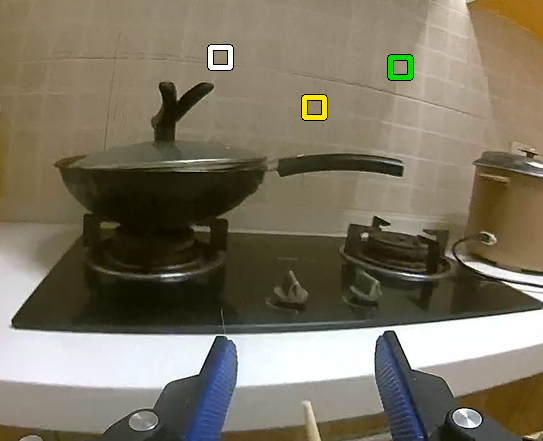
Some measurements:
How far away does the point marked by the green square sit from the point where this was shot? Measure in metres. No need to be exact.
0.90 m
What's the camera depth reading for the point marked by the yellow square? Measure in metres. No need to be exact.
0.87 m
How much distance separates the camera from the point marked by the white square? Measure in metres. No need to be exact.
0.80 m
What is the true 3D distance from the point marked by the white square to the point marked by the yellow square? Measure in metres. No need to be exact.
0.24 m
